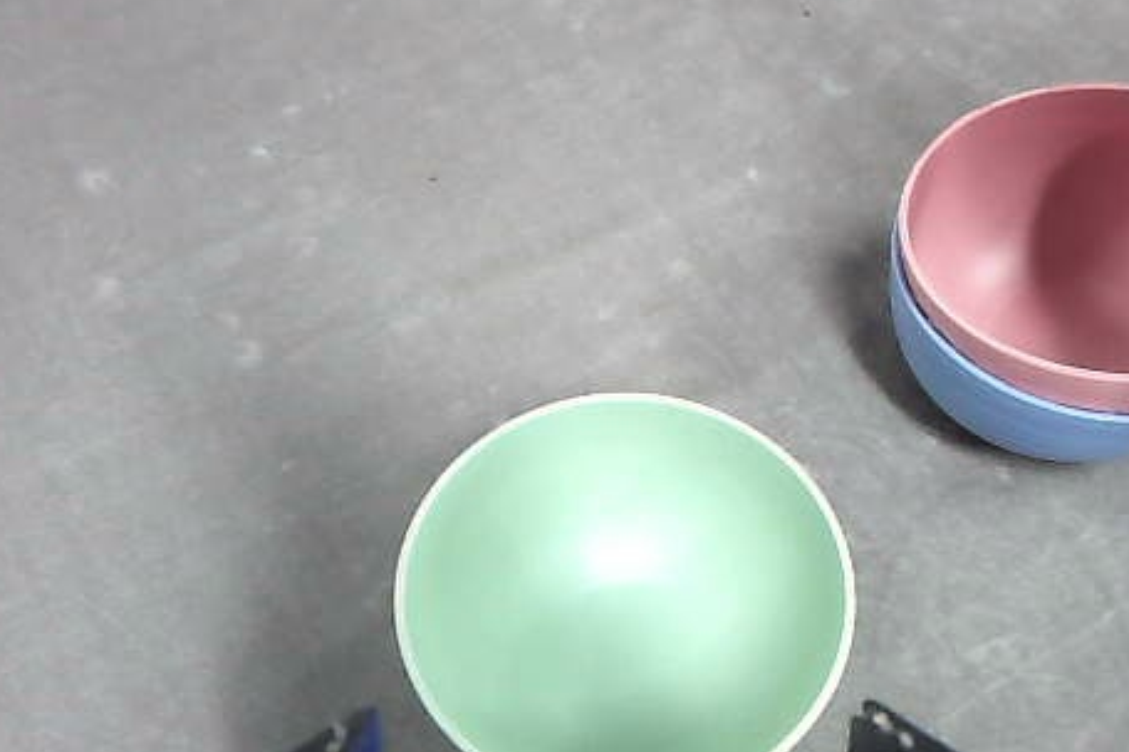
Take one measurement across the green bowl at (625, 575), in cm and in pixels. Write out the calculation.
True size ≈ 14.9 cm
Opposite edges: (397, 603), (852, 603)
Size in the image = 852 - 397 = 455 px
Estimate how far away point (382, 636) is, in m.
0.443
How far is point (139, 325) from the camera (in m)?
0.521
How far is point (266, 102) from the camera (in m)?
0.593
